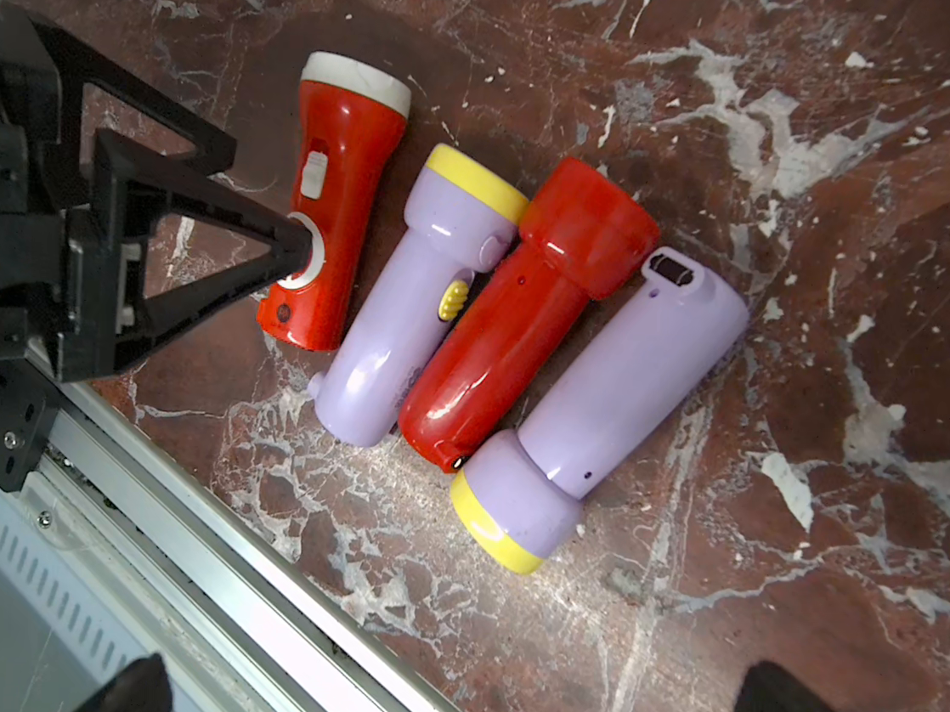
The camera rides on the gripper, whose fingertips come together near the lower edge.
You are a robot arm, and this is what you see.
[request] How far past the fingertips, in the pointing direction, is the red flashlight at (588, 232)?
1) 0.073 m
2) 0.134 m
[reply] 2
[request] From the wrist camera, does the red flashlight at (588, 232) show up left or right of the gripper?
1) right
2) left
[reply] 1
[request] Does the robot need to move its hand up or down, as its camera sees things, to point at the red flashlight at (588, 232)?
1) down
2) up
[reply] 2
